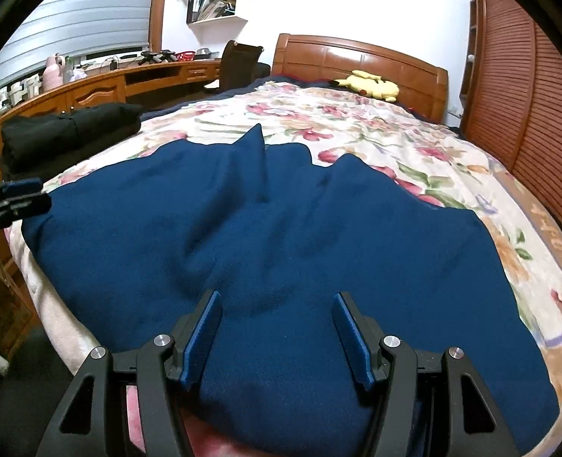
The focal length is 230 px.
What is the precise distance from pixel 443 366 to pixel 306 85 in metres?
1.77

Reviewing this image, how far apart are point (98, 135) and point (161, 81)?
44.15 inches

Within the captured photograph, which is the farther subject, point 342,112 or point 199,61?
point 199,61

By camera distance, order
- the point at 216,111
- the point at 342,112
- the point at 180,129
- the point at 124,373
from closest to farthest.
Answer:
1. the point at 124,373
2. the point at 180,129
3. the point at 216,111
4. the point at 342,112

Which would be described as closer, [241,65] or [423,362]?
[423,362]

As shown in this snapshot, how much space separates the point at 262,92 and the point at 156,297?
52.79 inches

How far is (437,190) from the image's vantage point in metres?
0.39

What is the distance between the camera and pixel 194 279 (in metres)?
0.14

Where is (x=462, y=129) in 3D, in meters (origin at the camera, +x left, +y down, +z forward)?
(-1.250, -0.701, 1.192)

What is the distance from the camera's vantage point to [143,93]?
3.702 feet

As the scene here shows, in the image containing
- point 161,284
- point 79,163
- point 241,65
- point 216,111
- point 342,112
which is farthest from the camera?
point 241,65

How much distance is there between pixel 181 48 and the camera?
1567mm

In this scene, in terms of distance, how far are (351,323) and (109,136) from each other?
24.55 inches

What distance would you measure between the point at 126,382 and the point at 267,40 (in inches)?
89.91

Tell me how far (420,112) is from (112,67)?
7.212 ft

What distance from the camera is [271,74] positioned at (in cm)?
167.4

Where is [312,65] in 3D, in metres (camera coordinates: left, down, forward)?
(-0.251, -1.280, 1.555)

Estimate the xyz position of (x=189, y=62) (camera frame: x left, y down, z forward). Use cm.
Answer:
(64.4, -120.6, 132.7)

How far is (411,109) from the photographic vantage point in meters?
1.38

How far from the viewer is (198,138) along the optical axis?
0.47 metres

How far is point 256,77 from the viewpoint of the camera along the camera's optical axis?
5.057 feet

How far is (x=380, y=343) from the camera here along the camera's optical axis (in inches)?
2.92

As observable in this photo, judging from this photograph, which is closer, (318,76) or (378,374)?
(378,374)
